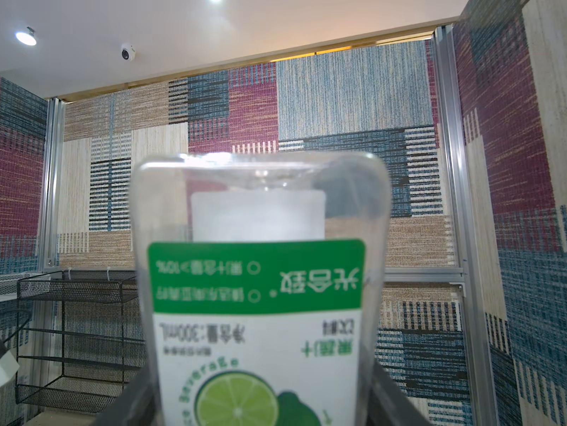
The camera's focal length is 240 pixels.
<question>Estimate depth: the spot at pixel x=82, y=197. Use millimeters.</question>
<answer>733</answer>
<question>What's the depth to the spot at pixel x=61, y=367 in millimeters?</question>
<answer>680</answer>
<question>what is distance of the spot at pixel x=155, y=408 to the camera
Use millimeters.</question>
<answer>64</answer>
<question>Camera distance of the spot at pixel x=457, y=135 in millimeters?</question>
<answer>600</answer>
